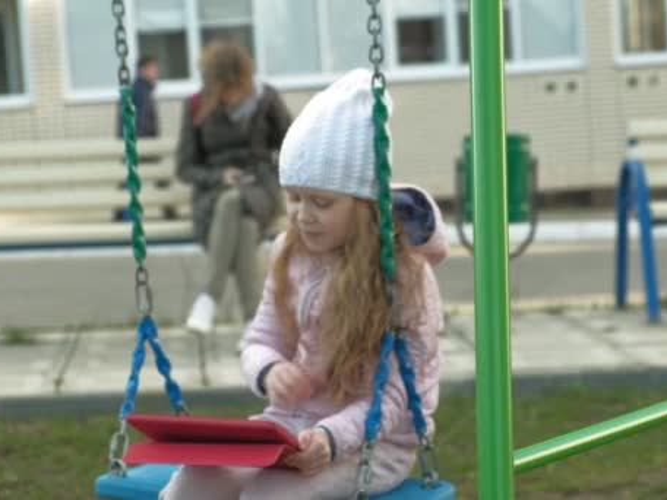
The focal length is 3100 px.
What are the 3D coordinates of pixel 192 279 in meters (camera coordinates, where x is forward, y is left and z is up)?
(18.41, 0.84, -0.18)

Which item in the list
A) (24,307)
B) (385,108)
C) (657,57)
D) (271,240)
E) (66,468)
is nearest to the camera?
(385,108)

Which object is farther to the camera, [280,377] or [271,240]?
[271,240]

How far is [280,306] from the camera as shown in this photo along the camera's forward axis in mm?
6148

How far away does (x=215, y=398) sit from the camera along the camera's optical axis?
11145mm

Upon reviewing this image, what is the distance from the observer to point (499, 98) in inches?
224

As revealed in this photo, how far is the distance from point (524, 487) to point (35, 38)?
27.1 meters

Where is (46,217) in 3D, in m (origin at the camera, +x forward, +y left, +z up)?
(34.46, 3.20, 0.37)

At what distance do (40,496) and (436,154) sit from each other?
26305mm

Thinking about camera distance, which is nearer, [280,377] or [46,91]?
[280,377]

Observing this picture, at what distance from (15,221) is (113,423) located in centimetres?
2179

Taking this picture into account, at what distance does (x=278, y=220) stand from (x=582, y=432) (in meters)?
7.33

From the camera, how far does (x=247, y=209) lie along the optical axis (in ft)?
44.4

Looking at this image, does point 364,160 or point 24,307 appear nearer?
point 364,160

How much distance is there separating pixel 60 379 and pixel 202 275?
7163mm

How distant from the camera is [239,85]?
13649mm

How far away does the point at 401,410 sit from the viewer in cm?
587

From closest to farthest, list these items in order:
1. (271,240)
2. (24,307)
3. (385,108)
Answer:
(385,108) → (271,240) → (24,307)

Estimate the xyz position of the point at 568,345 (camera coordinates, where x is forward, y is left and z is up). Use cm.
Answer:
(1258, -95, -39)

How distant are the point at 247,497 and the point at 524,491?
3176 millimetres

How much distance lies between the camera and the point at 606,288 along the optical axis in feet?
55.5

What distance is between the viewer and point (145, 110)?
2879cm

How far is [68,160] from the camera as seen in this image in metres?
15.0
